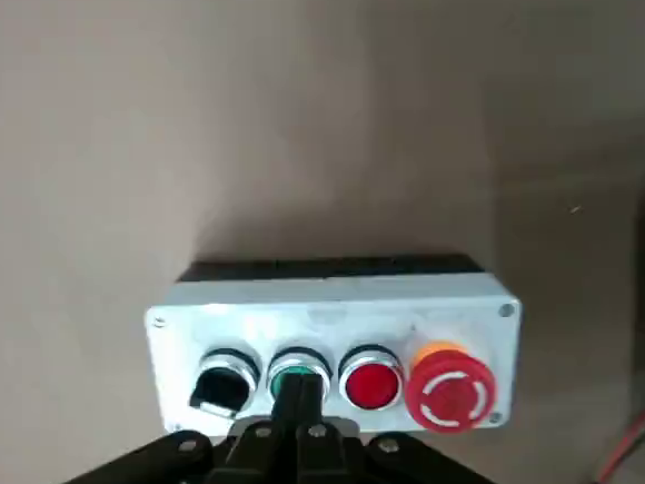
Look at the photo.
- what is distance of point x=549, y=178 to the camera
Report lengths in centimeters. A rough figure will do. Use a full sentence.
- Point x=549, y=178 is at a depth of 24 cm.
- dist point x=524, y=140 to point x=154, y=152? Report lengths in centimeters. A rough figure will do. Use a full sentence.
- The real-world distance between point x=524, y=140 and point x=154, y=152 is approximately 20 cm.
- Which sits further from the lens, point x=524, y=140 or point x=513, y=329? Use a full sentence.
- Between point x=524, y=140 and point x=513, y=329, the one that lies farther from the camera is point x=524, y=140.
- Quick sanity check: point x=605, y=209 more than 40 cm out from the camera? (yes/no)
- No.
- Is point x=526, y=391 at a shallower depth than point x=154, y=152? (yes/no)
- No.
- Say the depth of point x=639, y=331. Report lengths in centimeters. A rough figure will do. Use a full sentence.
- Relative to the camera, point x=639, y=331 sits at a depth of 27 cm.
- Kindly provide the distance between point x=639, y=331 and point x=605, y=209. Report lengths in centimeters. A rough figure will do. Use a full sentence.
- The Euclidean distance from point x=639, y=331 to point x=605, y=209 measures 9 cm.
